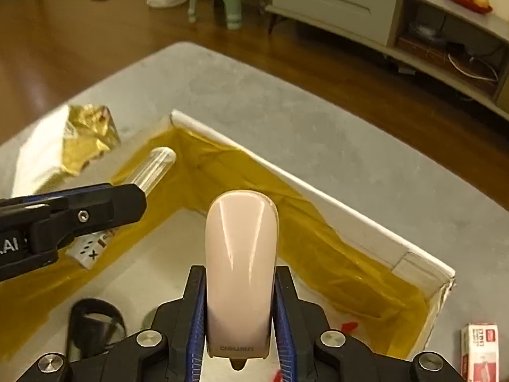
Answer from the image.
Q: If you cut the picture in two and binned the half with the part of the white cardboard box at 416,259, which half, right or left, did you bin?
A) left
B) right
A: B
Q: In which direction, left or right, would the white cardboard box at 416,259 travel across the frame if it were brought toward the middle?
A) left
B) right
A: A
